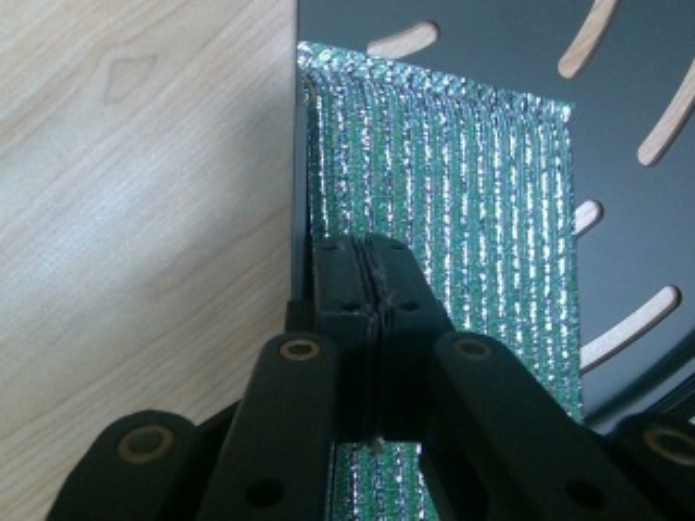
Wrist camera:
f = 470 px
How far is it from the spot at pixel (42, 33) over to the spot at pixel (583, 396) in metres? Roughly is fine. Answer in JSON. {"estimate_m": 0.21}
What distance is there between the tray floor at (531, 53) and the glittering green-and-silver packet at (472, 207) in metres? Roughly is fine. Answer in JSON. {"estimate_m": 0.06}
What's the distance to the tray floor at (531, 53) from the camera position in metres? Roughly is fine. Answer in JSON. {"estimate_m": 0.16}
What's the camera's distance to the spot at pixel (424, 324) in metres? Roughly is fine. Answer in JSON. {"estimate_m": 0.08}
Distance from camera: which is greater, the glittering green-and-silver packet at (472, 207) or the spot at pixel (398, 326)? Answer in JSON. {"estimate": "glittering green-and-silver packet at (472, 207)"}
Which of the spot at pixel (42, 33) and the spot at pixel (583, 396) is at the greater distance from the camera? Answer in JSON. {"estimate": "spot at pixel (583, 396)"}
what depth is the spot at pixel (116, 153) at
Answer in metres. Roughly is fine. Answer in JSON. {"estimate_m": 0.14}
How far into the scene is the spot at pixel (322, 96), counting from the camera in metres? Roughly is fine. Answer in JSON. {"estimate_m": 0.13}
